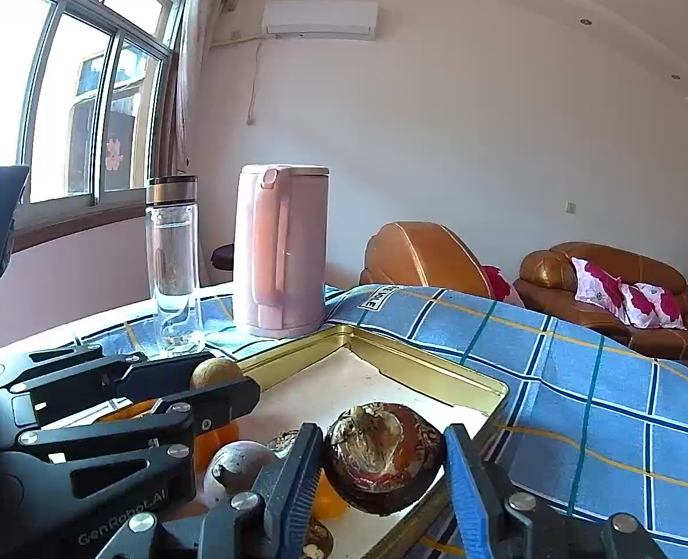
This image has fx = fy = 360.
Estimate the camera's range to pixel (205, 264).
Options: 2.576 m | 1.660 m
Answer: 2.576 m
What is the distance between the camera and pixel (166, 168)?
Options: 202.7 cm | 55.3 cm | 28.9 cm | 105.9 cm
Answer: 202.7 cm
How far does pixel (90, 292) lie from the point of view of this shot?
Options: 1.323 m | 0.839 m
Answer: 1.323 m
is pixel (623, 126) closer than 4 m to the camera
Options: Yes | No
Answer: Yes
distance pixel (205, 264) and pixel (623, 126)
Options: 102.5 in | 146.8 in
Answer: 146.8 in
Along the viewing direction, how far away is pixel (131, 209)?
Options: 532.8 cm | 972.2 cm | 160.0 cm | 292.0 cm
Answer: 160.0 cm
